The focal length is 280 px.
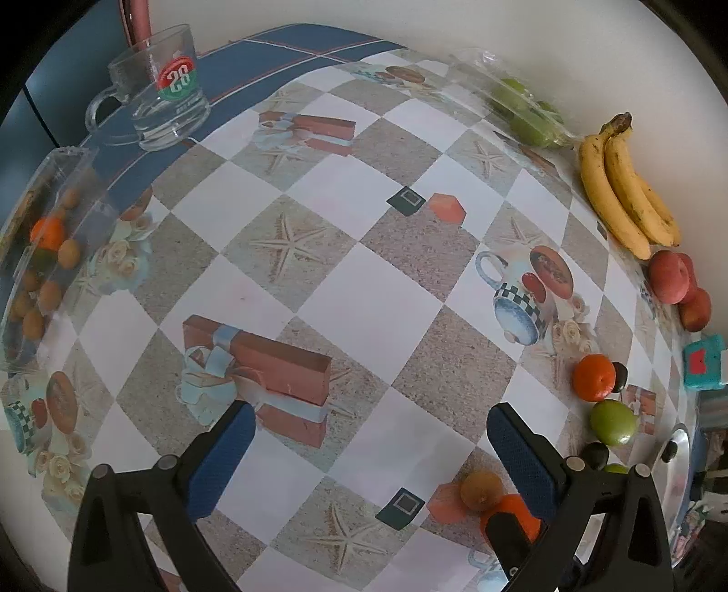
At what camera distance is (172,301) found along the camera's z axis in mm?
144

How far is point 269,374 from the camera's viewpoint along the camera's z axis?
0.473ft

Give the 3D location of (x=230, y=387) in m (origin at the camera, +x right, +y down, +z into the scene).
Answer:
(-0.077, 0.037, 0.138)

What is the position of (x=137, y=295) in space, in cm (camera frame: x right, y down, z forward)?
(-15.6, -1.7, 14.0)

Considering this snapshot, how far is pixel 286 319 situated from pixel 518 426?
0.127 metres

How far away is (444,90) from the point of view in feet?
0.818

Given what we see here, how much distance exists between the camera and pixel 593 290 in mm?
198

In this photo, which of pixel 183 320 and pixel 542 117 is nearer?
pixel 183 320

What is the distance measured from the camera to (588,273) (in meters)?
0.201

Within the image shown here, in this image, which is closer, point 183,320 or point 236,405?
point 236,405

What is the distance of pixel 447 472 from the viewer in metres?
0.144

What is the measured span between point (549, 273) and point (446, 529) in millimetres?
206

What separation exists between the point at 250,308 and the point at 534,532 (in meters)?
0.220

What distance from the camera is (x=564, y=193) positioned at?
22.6 cm

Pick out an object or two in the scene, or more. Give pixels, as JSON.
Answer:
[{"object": "clear box", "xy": [41, 254]}, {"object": "orange", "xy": [517, 510]}]

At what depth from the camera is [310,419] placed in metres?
0.141

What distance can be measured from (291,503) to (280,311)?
0.110 meters

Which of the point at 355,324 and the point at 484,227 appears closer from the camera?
the point at 355,324
